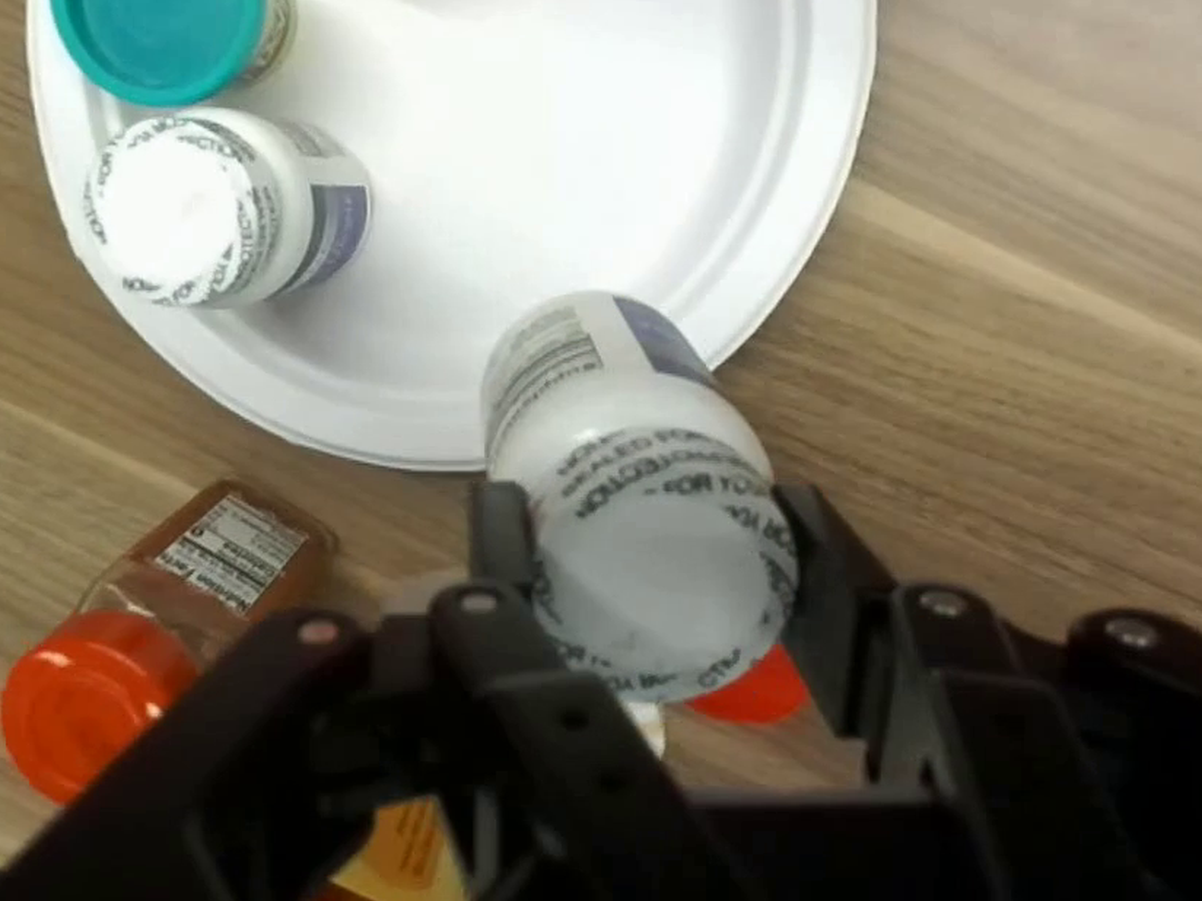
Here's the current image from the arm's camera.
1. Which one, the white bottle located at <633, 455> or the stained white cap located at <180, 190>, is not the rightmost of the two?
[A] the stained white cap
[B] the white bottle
A
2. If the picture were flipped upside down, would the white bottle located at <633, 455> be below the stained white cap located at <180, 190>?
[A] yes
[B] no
B
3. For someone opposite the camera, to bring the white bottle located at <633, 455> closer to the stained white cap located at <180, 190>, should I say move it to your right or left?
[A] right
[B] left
A
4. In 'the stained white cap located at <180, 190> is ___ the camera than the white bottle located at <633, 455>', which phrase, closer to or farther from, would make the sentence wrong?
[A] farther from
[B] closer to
B
